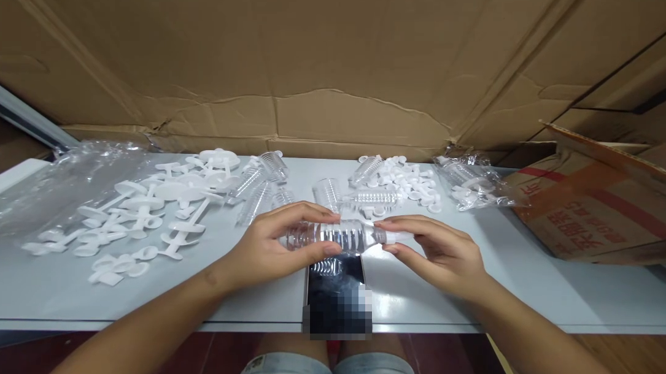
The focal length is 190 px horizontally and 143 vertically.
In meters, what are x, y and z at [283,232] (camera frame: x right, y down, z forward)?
(-0.045, 0.053, 0.174)

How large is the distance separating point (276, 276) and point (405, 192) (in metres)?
0.303

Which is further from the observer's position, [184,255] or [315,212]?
[184,255]

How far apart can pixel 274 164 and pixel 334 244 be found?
0.312 metres

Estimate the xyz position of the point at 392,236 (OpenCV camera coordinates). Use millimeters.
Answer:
(54, 59, 181)

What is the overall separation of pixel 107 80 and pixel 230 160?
0.283 metres

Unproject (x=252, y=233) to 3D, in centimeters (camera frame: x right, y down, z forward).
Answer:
(-7.1, 5.4, 17.0)

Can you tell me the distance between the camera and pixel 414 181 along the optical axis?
407 mm

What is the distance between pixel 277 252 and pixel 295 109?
35.9cm

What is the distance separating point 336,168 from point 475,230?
29.8cm

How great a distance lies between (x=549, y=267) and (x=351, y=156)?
413 millimetres

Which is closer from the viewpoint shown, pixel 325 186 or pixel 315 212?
pixel 315 212

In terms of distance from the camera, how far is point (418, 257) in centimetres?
18.3

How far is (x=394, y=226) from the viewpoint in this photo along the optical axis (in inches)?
6.96

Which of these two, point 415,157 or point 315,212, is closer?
point 315,212

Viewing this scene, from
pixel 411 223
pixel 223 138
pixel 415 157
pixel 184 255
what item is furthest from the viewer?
pixel 415 157

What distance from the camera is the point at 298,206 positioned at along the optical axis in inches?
6.75

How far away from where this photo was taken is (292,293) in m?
0.258

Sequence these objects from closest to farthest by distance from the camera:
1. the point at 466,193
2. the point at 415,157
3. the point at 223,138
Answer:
the point at 466,193 < the point at 223,138 < the point at 415,157

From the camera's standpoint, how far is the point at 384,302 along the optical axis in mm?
264

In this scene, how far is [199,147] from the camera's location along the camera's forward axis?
44.4 centimetres

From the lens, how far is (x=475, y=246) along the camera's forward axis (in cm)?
17.4

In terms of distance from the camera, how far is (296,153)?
18.06 inches
